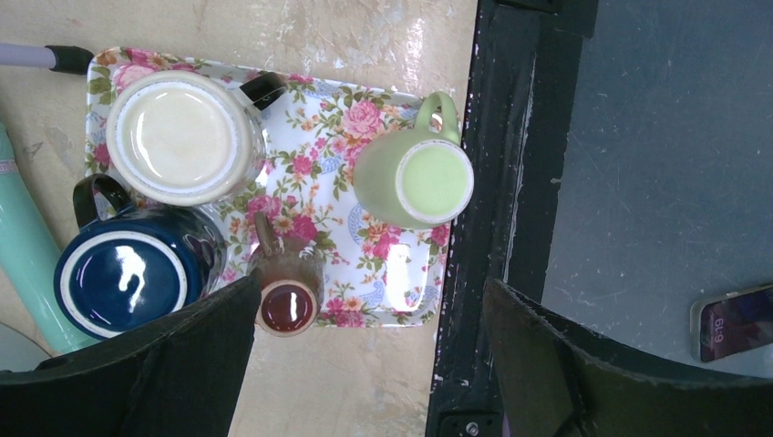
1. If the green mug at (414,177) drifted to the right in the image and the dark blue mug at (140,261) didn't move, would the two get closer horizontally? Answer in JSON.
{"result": "no"}
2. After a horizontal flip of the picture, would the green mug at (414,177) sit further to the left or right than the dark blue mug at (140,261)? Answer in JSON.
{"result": "left"}
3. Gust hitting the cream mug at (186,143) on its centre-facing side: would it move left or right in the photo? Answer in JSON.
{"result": "left"}
